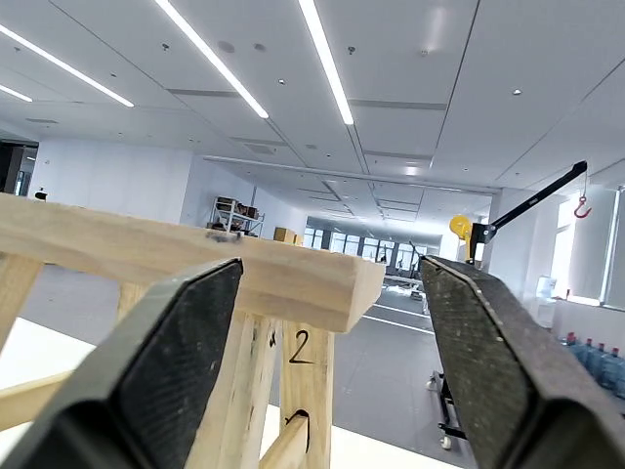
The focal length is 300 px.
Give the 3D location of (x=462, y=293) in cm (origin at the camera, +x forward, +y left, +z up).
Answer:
(7.2, -3.4, -1.1)

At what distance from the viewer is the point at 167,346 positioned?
6.1 centimetres

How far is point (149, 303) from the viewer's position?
0.064 m

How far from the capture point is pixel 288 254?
4.61 inches

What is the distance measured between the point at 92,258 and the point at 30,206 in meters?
0.049

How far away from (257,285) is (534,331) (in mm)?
91

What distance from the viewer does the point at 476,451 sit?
6.6 centimetres

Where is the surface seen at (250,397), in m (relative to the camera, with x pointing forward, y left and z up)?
(0.132, 0.031, -0.066)

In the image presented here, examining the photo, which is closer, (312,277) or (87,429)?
(87,429)

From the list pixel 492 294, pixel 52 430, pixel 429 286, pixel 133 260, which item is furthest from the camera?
pixel 133 260

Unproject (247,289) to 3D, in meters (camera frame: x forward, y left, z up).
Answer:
(0.120, 0.029, -0.016)

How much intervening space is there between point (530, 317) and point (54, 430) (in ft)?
0.280

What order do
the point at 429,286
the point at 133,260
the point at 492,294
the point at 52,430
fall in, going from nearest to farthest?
1. the point at 52,430
2. the point at 492,294
3. the point at 429,286
4. the point at 133,260

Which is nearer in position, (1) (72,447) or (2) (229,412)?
(1) (72,447)

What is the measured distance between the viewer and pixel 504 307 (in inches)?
2.47

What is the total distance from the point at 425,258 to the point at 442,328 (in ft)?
0.084

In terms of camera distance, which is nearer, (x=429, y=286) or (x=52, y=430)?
(x=52, y=430)

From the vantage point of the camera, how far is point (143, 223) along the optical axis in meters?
0.135

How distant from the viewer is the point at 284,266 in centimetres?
11.7

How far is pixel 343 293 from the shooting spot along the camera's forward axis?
4.42 inches

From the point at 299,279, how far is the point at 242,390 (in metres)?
0.058

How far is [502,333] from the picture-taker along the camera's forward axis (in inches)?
2.29
